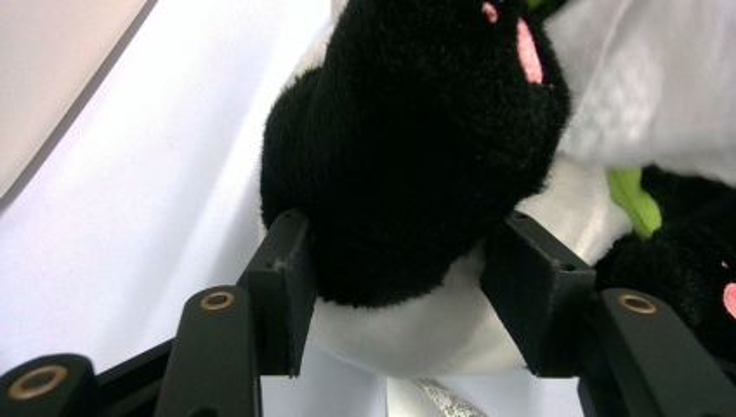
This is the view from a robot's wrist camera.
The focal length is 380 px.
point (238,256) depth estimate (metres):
0.189
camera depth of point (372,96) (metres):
0.065
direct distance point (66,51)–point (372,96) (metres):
0.204
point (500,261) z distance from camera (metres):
0.092
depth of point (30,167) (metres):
0.192
